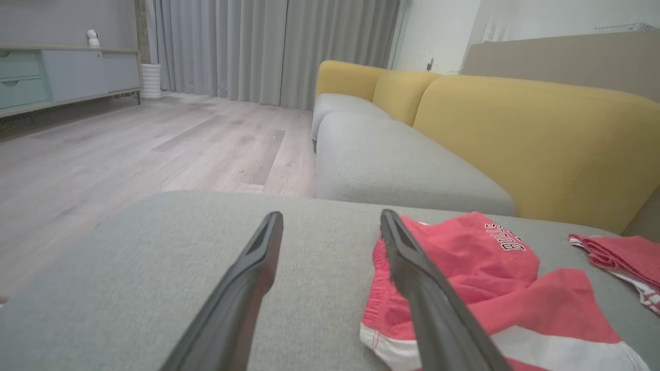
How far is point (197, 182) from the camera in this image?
4.072 feet

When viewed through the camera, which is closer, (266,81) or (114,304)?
(114,304)

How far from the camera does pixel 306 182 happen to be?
4.736 feet

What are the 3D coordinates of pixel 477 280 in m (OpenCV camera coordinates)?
(0.154, 0.088, 0.258)

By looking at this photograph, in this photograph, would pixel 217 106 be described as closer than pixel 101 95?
No

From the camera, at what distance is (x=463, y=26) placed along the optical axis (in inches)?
68.66

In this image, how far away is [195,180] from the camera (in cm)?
124.9

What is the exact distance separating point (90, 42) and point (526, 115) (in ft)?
10.86

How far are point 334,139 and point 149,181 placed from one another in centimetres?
89.2

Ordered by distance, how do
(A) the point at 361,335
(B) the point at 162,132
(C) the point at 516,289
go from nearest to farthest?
(A) the point at 361,335 → (C) the point at 516,289 → (B) the point at 162,132

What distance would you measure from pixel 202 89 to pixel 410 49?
278.9 cm

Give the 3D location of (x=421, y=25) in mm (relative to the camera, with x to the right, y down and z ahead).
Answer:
(926, -1736, 2503)

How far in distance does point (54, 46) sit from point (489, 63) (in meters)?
2.74

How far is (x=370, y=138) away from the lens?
101.1 centimetres

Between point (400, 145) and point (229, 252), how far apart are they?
0.85m

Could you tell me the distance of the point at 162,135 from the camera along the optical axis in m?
1.77

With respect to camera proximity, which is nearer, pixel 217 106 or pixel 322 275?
pixel 322 275

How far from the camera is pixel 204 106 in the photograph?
9.418 ft

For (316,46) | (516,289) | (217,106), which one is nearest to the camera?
(516,289)

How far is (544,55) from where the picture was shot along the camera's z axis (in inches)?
43.40

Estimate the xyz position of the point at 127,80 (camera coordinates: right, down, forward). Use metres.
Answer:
(-1.859, -1.065, 2.237)

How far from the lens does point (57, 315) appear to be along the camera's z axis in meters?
0.21

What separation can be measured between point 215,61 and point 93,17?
1381 mm
